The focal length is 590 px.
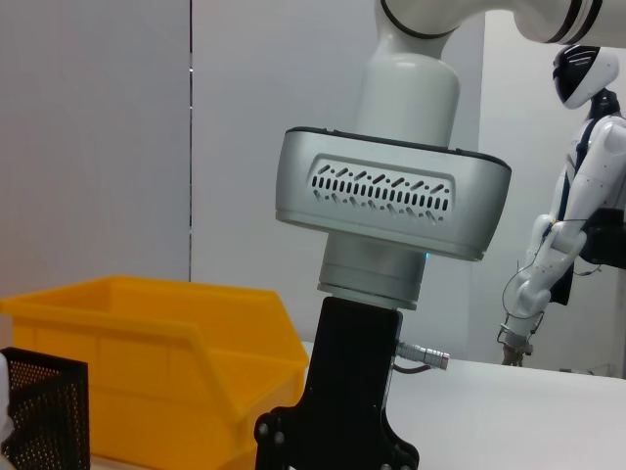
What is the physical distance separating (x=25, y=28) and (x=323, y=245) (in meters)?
0.447

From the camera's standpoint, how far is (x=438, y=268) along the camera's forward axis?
2.615 ft

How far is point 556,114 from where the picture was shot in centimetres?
205.5

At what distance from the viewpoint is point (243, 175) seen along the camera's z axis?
0.859 meters

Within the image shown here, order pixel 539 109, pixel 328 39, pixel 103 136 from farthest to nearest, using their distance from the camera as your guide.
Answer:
pixel 539 109
pixel 328 39
pixel 103 136

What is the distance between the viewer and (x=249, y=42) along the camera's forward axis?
83.7 cm

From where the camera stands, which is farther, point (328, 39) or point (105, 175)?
point (328, 39)

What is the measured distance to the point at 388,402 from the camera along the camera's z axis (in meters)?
0.620

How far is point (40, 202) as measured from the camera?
0.597 metres

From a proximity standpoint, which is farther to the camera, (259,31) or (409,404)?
(259,31)

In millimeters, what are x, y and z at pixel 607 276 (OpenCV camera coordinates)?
(1061, 137, 2120)

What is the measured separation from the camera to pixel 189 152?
87.4 cm

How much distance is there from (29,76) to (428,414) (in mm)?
506

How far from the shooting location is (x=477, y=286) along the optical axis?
2194 mm

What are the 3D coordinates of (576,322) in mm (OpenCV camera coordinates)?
(969, 305, 2160)

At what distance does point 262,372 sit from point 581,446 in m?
0.293

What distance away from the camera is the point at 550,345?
2.194 m

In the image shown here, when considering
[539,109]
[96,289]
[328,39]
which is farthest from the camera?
[539,109]

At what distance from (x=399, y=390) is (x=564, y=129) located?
1.688 meters

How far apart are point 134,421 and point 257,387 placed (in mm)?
122

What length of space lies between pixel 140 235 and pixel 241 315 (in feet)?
0.894

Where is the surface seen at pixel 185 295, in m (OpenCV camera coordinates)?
(-0.117, 0.056, 0.576)

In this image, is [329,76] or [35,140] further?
[329,76]
